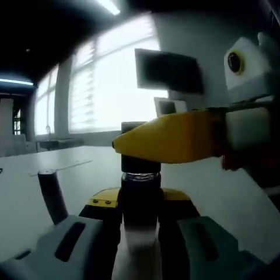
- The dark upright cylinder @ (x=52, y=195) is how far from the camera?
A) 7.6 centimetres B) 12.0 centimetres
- B
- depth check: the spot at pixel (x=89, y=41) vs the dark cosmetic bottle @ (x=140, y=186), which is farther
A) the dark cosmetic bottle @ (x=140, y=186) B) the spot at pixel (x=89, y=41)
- B
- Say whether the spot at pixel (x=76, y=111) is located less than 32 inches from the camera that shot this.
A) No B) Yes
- A
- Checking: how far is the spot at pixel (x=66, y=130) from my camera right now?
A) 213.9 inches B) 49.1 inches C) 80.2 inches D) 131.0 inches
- C
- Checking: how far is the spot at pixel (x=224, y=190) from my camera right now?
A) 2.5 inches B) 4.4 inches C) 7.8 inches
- C
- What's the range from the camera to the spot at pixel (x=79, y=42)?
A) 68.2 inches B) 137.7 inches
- A
